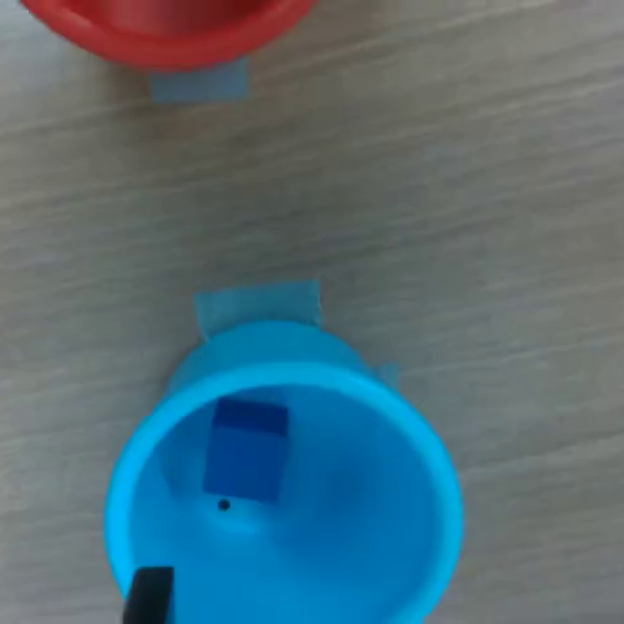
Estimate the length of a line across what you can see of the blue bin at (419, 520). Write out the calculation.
Real size ≈ 9.3 cm
Edges: (113, 472), (455, 472)
Apparent size = 455 − 113 = 342 px
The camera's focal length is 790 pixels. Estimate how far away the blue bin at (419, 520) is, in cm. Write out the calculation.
Depth = focal length × real size / apparent size = 790 × 9.3 / 342 = 21.5 cm
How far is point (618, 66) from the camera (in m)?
0.260
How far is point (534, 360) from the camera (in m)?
0.287
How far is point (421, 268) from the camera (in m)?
0.278
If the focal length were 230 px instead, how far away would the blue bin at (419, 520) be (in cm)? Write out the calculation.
Depth = focal length × real size / apparent size = 230 × 9.3 / 342 = 6.3 cm
